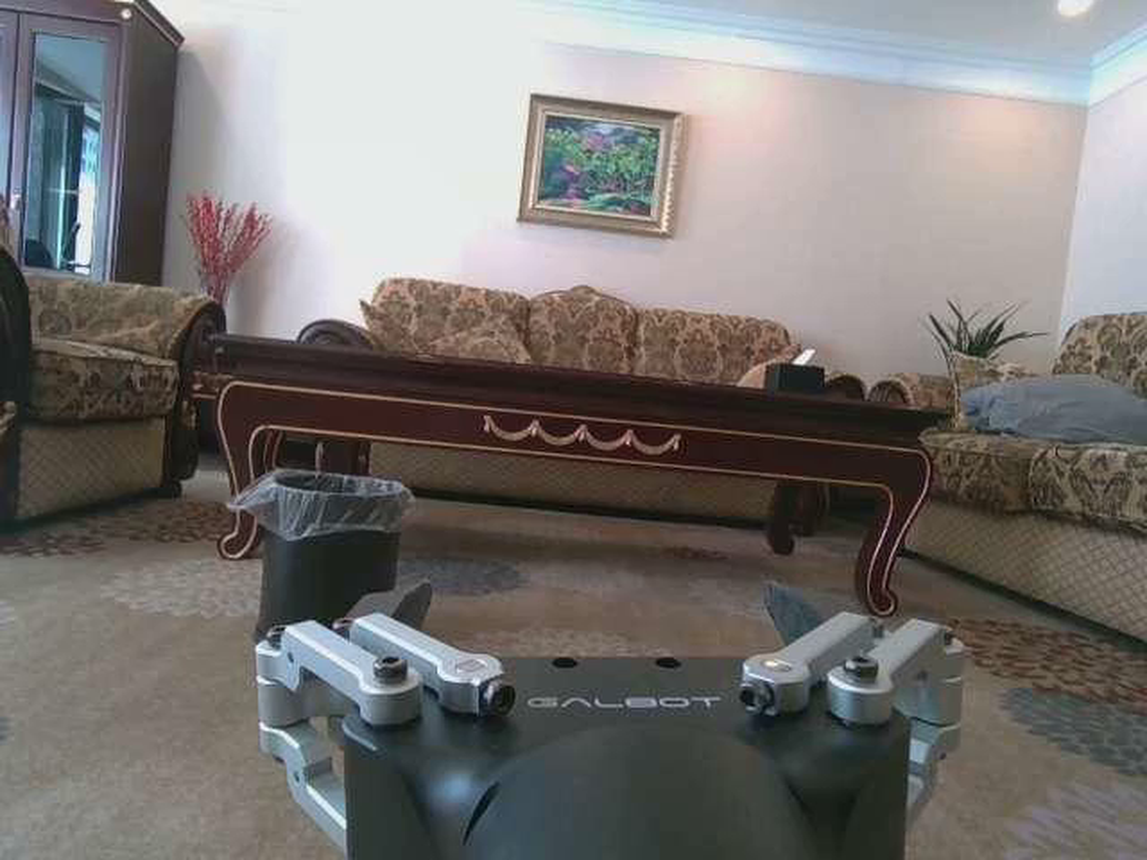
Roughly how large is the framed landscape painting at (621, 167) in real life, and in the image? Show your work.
Actual size: about 77.8 cm
Edge pixels: (526, 157), (676, 174)
Size in pixels = sqrt((676 - 526)^2 + (174 - 157)^2) = 151 px
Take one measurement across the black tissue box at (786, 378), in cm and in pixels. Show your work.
Actual size: about 14.8 cm
Edge pixels: (766, 378), (825, 378)
Size in pixels = 825 - 766 = 59 px
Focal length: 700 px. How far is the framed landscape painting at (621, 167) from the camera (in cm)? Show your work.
Depth = focal length * actual size / size in pixels = 700 * 77.8 / 151 = 360.7 cm
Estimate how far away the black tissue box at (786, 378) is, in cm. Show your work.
Depth = focal length * actual size / size in pixels = 700 * 14.8 / 59 = 175.6 cm
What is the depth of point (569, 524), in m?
2.52
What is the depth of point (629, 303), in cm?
367.6
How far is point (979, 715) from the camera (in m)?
1.10
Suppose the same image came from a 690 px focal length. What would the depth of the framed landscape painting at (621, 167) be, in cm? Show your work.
Depth = focal length * actual size / size in pixels = 690 * 77.8 / 151 = 355.5 cm
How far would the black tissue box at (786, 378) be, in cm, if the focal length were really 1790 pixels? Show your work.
Depth = focal length * actual size / size in pixels = 1790 * 14.8 / 59 = 449.0 cm
